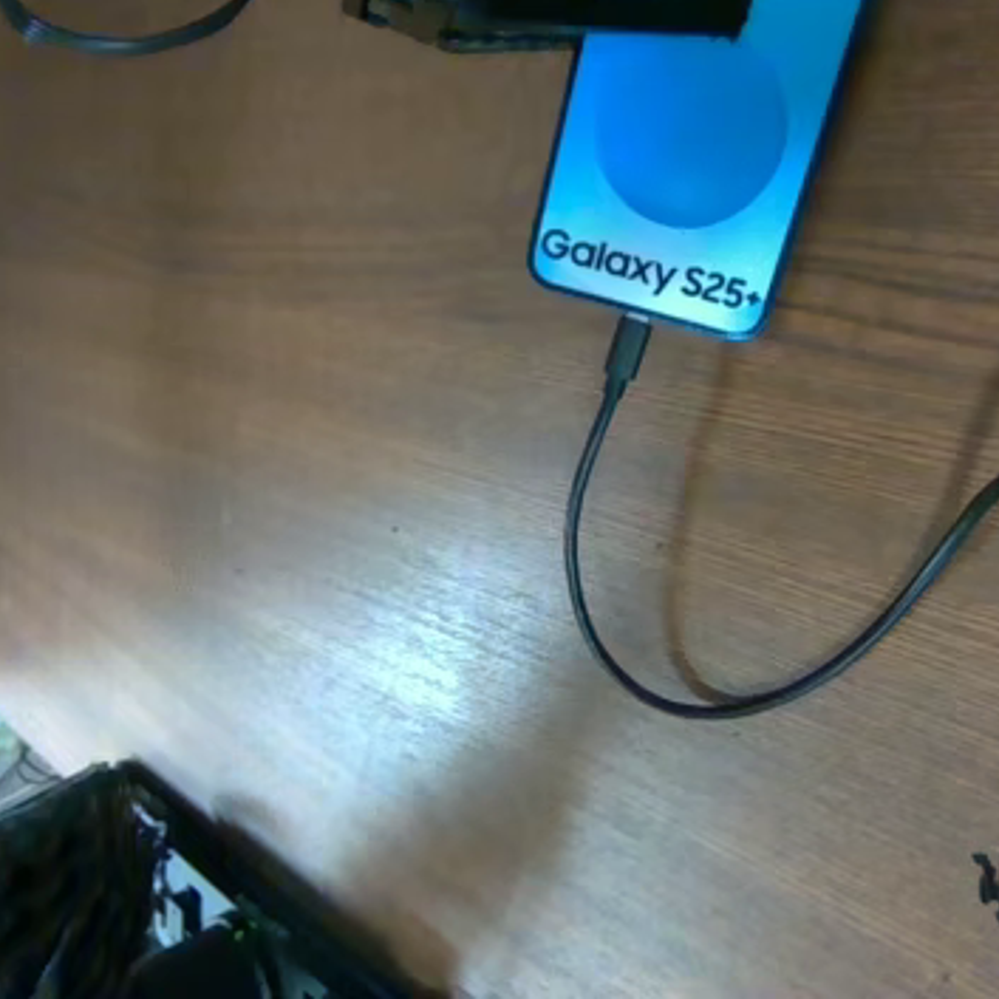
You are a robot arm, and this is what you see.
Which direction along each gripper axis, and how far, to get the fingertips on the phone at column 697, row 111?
It's 1.2 in to the right, 2.3 in up and 8.7 in forward in the gripper's frame.

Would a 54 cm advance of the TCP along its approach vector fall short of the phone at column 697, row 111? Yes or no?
No

